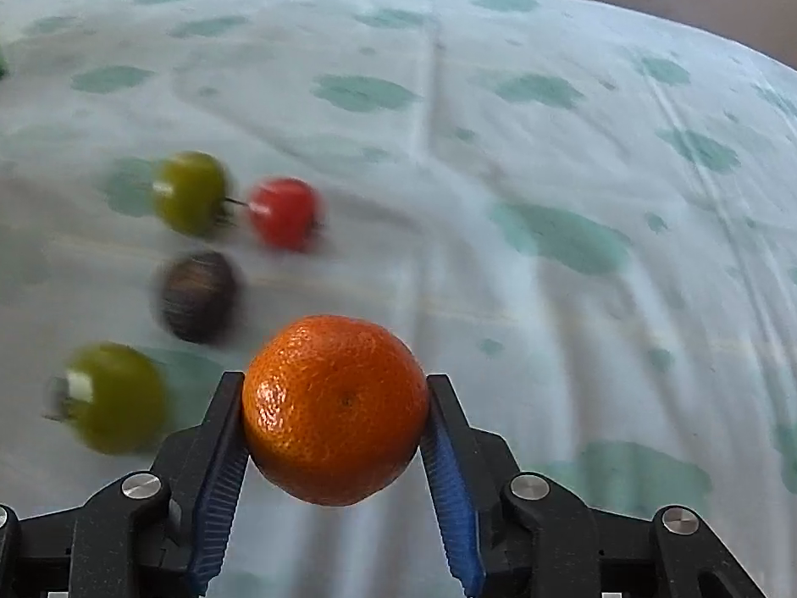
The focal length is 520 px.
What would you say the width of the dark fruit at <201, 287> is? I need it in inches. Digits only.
1.2
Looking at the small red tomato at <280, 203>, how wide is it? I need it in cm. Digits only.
2.8
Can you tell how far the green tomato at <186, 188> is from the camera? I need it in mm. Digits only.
214
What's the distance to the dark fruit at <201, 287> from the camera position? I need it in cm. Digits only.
18.4
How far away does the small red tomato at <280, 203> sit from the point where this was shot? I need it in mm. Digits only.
212
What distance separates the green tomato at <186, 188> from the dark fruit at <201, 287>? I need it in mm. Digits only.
52
